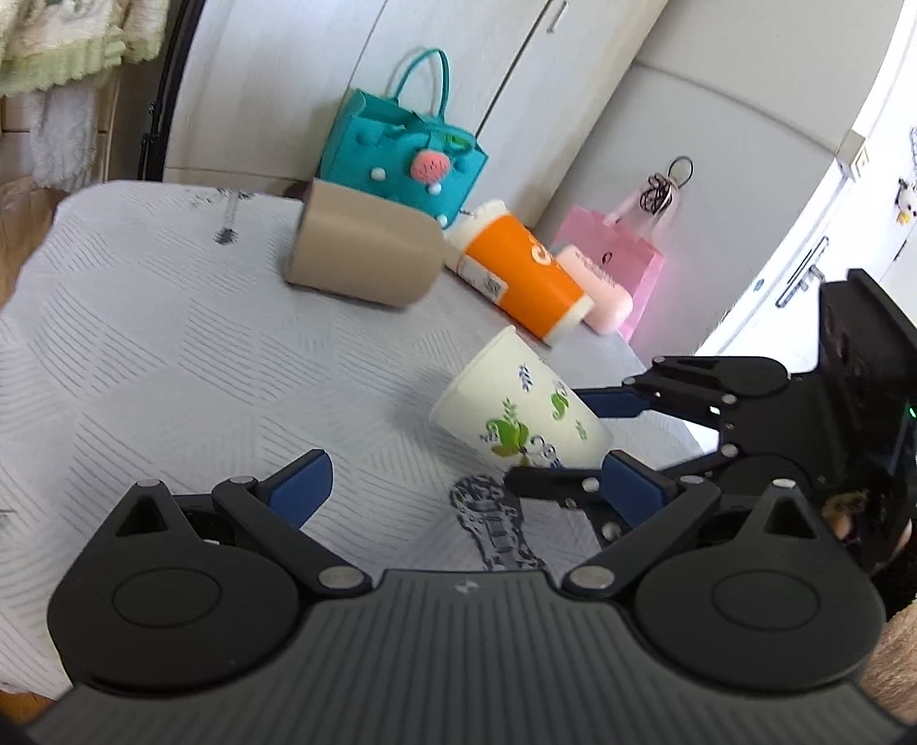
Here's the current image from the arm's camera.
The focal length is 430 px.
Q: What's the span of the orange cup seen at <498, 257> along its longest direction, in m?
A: 0.134
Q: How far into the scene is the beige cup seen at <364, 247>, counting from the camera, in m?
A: 0.269
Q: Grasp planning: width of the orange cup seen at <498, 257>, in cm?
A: 6.9
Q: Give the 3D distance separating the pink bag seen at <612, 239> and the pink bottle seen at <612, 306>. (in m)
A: 0.601
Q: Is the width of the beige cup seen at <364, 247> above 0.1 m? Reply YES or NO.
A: NO.
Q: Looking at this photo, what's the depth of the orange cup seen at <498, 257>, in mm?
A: 367
